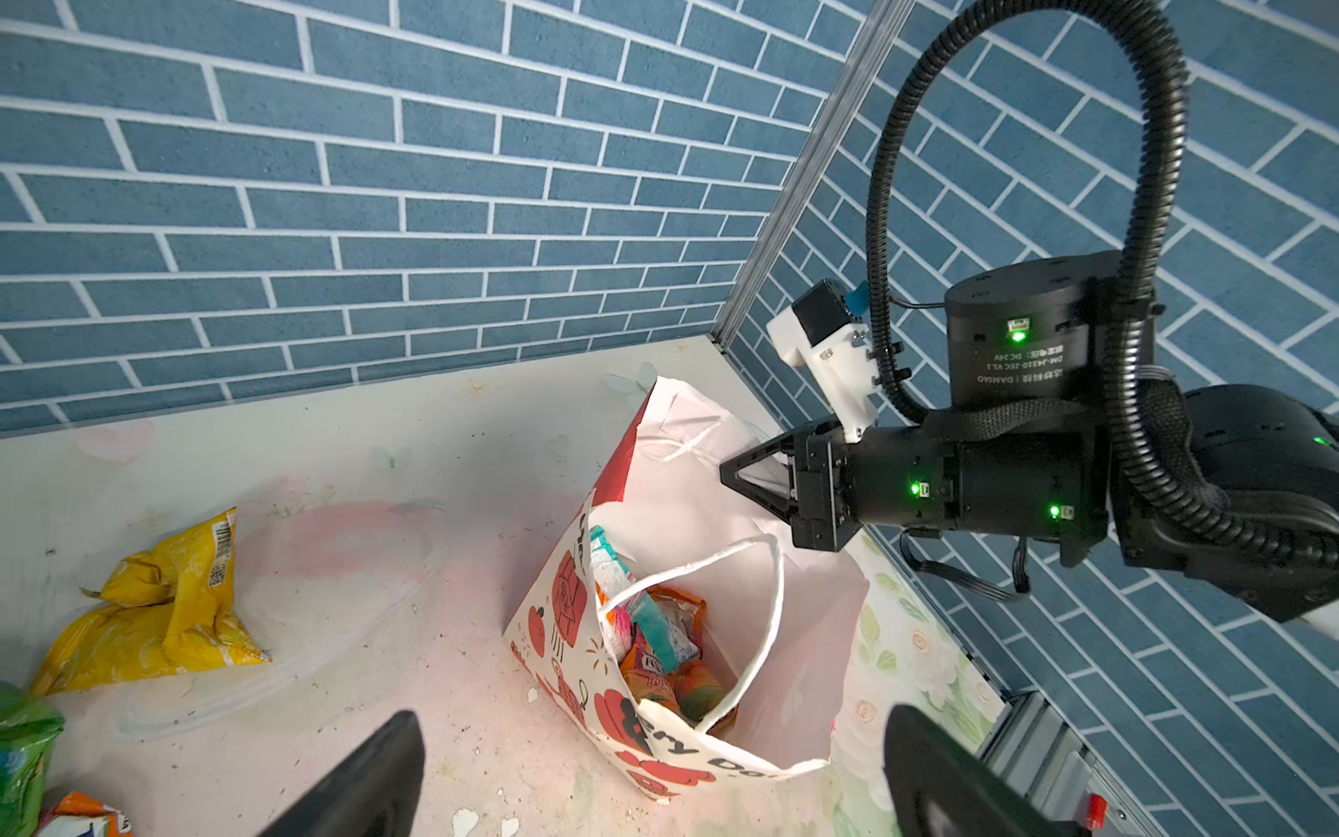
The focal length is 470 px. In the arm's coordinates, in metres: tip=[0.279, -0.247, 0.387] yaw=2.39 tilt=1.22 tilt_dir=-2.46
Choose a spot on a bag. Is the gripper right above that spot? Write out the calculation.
Bag: pixel (671, 754)
Going straight down, the gripper lands: below the image
Error right in the image ≈ 0.079 m
Error up in the image ≈ 0.033 m
Image right, in the arm's axes = (cos(yaw), sin(yaw)) = (cos(2.39), sin(2.39)) = (-0.731, 0.683)
Image up, in the arm's axes = (-sin(yaw), cos(yaw)) = (-0.683, -0.731)
Move = error right × image right + error up × image up = 0.079 × (-0.731, 0.683) + 0.033 × (-0.683, -0.731) = (-0.080, 0.030) m
New position = tip + move = (0.279, -0.247) + (-0.080, 0.030) = (0.199, -0.217) m
Length of the move = √((-0.080)² + 0.030²) = 0.085 m
Lined up (within 0.02 m)? 0.085 ≥ 0.02, so no
